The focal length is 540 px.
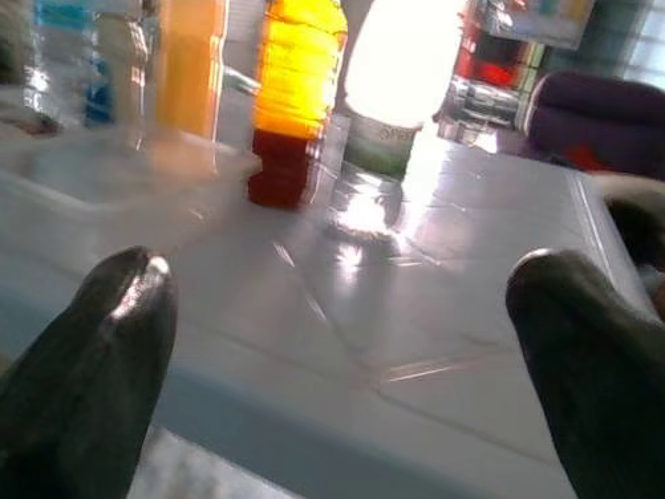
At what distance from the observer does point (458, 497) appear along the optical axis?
20.4cm

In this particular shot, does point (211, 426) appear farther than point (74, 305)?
Yes

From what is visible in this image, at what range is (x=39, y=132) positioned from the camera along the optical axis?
438 millimetres

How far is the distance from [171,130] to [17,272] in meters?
0.216

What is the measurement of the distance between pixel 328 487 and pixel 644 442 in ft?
0.562

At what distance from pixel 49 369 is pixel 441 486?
0.178m

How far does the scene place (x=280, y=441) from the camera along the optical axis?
22.4 cm

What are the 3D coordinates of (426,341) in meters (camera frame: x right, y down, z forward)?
(0.052, 0.051, 0.301)

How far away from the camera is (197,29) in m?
0.445

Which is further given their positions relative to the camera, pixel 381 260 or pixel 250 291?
pixel 381 260

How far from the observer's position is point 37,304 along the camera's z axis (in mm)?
262

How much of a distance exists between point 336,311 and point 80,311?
9.70 inches

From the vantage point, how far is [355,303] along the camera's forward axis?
12.98 inches

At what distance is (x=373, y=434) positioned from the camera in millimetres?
225

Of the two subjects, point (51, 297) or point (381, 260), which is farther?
point (381, 260)

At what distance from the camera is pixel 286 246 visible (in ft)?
1.294

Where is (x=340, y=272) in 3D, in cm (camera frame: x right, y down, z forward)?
(0.5, 1.6, 36.8)

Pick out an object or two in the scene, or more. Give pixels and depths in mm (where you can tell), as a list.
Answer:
- blue label [56, 21]: 500 mm
- flat plastic box [106, 169]
